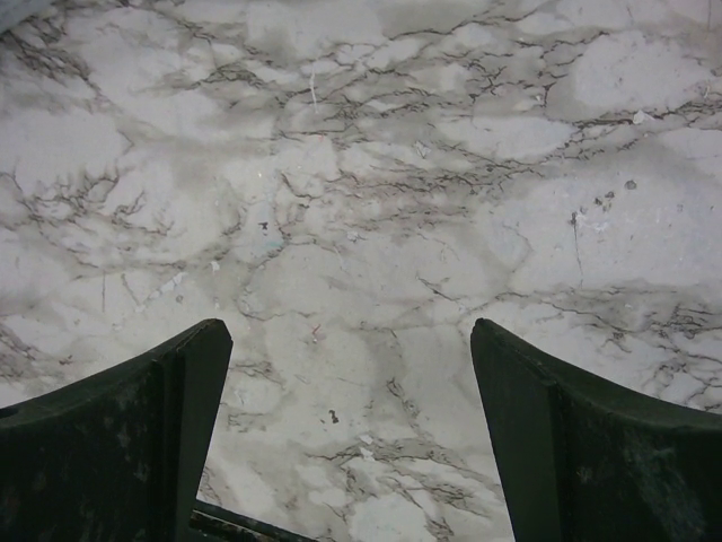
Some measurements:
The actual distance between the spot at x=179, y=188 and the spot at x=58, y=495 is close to 27.4 cm.
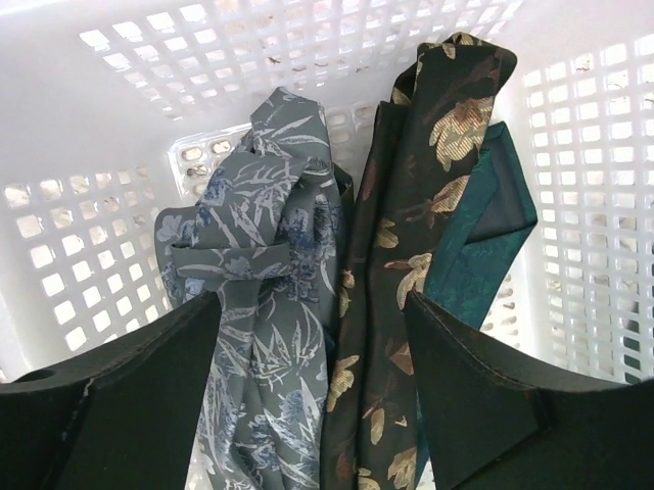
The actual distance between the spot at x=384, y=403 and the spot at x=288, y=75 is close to 16.4 cm.
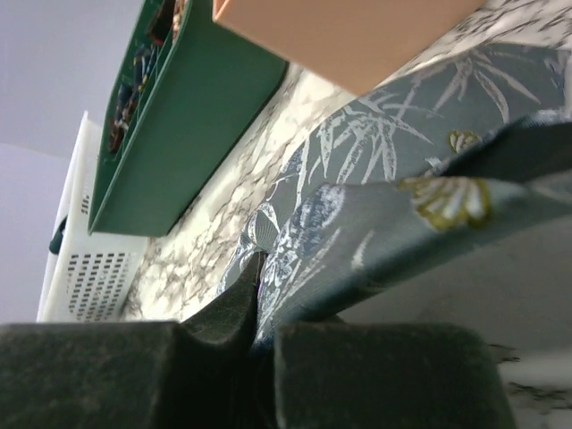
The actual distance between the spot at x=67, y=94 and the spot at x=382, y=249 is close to 80.0 cm.
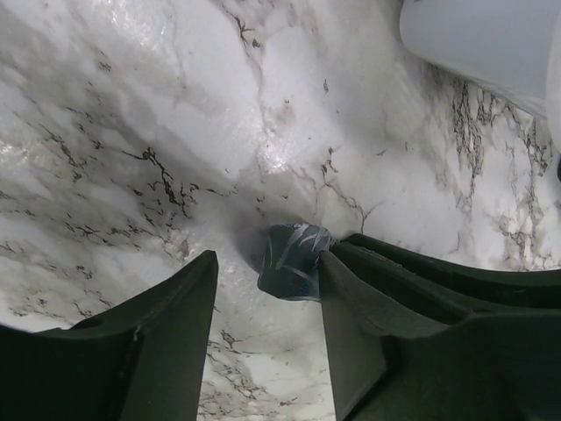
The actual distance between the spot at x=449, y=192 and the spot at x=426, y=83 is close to 8.4 cm.
